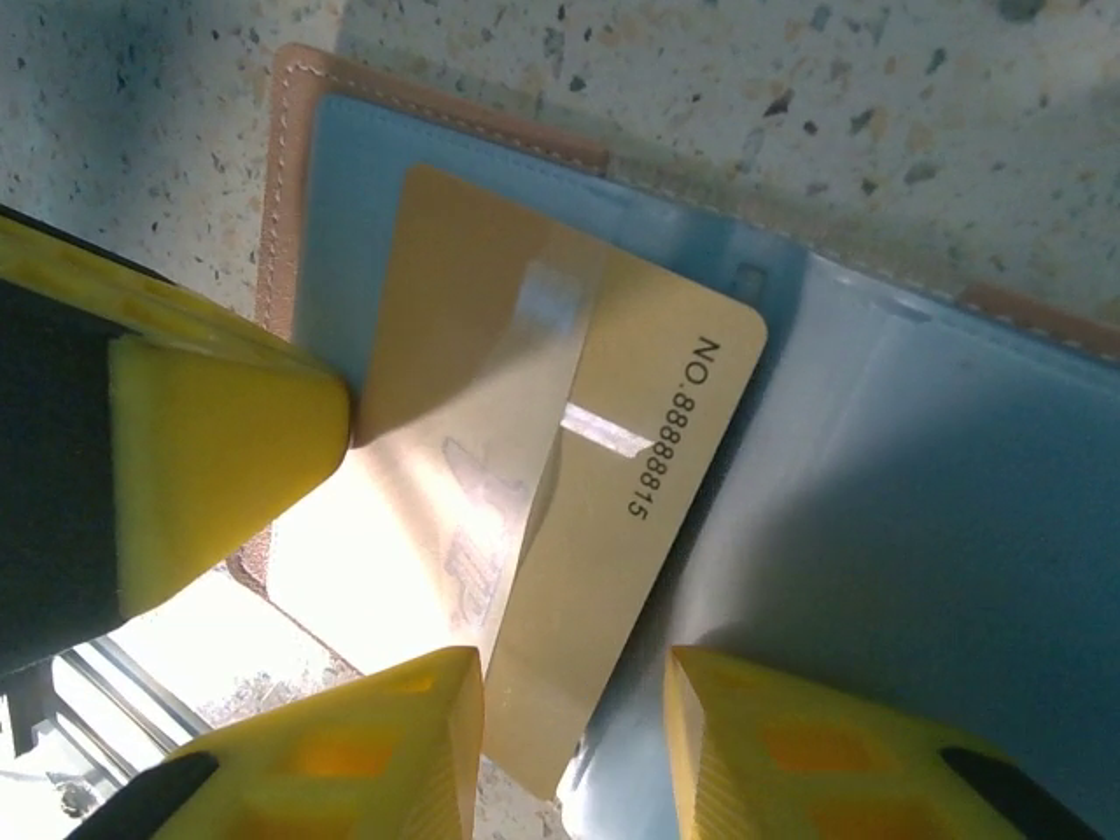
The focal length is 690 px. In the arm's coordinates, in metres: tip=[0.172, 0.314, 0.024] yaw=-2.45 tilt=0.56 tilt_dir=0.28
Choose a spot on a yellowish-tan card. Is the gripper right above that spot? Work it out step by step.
Yellowish-tan card: pixel (553, 385)
Spot straight below the gripper: (590, 663)
Gap right in the picture ≈ -0.005 m
Gap up in the picture ≈ 0.039 m
Picture right, in the arm's axes = (cos(yaw), sin(yaw)) = (cos(-2.45), sin(-2.45)) = (-0.770, -0.638)
Picture up, in the arm's axes = (-sin(yaw), cos(yaw)) = (0.638, -0.770)
Move = gap right * picture right + gap up * picture up = -0.005 * (-0.770, -0.638) + 0.039 * (0.638, -0.770) = (0.029, -0.027) m
Target = tip + move = (0.172, 0.314) + (0.029, -0.027) = (0.201, 0.287) m
Length of the move = sqrt(0.029^2 + (-0.027)^2) = 0.040 m
Lined up (within 0.02 m)? 0.040 >= 0.02, so no
